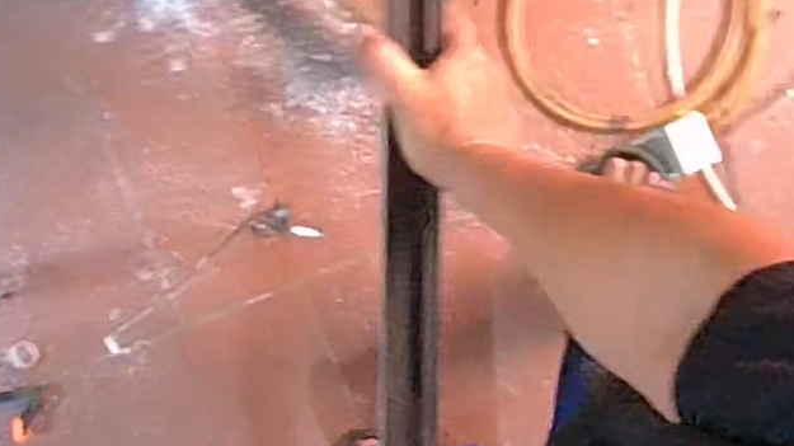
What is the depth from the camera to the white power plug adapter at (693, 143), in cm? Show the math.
Opposite edges: (681, 117), (706, 171)
Physical size across the view ~ 8.7 cm
Size in pixels = sqrt((706 - 681)**2 + (171 - 117)**2) = 60 px
Focal length ~ 850 px
Distance = focal length * physical size / size in pixels = 850 * 8.7 / 60 = 123.2 cm
